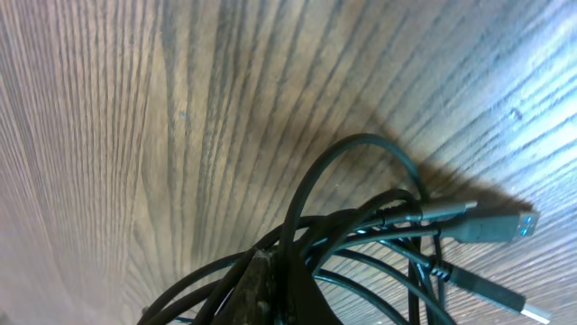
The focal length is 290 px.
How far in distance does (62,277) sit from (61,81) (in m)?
0.321

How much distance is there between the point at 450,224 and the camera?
0.136 metres

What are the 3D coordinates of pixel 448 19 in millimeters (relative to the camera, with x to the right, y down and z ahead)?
(54, -47, 96)

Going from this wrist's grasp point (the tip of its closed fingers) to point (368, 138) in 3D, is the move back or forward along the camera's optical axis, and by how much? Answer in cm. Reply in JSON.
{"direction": "forward", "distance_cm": 2.9}

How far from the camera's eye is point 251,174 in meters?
0.163

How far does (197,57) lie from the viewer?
0.129 metres

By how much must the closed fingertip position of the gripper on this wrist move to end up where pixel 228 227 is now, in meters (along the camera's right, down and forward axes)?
(-0.039, 0.011, 0.105)

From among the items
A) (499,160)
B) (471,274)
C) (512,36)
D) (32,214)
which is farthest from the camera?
(32,214)

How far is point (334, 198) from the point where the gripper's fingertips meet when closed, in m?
0.070

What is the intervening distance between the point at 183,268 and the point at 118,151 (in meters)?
0.125

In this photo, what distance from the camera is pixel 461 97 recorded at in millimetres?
109

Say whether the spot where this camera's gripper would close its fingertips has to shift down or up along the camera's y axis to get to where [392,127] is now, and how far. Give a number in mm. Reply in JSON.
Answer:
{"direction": "up", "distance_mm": 49}

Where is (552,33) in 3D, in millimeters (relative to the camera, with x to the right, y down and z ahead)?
(84, -40, 91)

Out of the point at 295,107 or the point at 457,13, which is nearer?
the point at 457,13

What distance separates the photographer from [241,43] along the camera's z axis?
120mm

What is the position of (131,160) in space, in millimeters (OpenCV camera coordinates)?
(-99, -1, 186)

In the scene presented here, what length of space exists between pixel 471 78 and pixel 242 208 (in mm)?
137

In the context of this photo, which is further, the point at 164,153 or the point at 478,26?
the point at 164,153

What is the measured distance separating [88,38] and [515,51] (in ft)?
0.584

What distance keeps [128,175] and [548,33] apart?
0.221m

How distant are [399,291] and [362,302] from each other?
3.3 centimetres

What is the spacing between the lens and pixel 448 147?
12.3 cm

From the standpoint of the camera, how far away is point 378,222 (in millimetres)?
127

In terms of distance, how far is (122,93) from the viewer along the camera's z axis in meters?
0.154

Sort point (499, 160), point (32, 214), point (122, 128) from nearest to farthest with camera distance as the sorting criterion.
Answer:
point (499, 160), point (122, 128), point (32, 214)

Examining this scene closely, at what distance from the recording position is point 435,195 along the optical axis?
139mm

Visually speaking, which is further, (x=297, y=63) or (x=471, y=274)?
(x=471, y=274)
